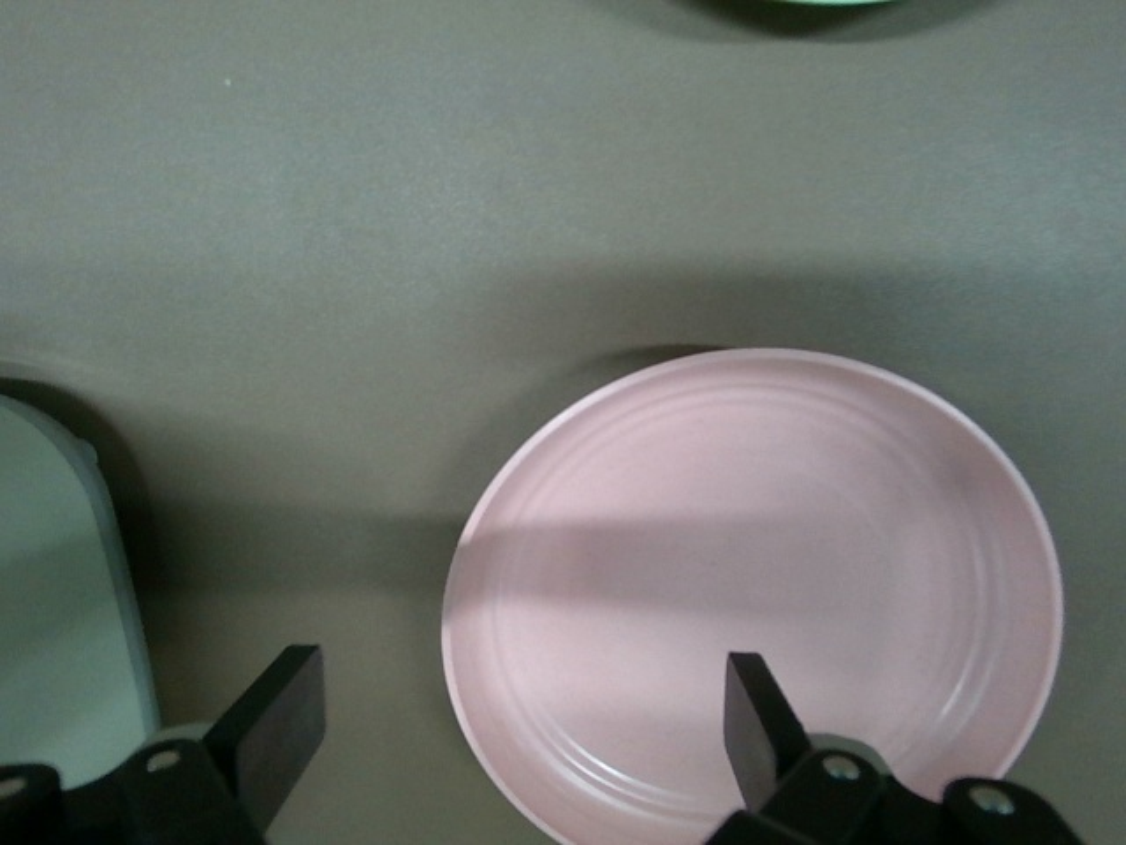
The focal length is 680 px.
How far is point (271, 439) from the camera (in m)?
0.235
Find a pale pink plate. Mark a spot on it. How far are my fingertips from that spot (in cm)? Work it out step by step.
Where the fingertips would meet: at (525, 688), depth: about 16.4 cm
Pale pink plate: at (799, 509), depth: about 23.1 cm
Forward = object depth - fingertip depth = 23.1 - 16.4 = 6.7 cm
Right of the fingertips: about 8.9 cm
Down from the fingertips: about -3.5 cm
Total distance = sqrt(forward^2 + right^2 + down^2) = sqrt(6.7^2 + 8.9^2 + (-3.5)^2) = 11.7 cm
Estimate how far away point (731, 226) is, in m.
0.213
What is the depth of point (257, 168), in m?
0.213
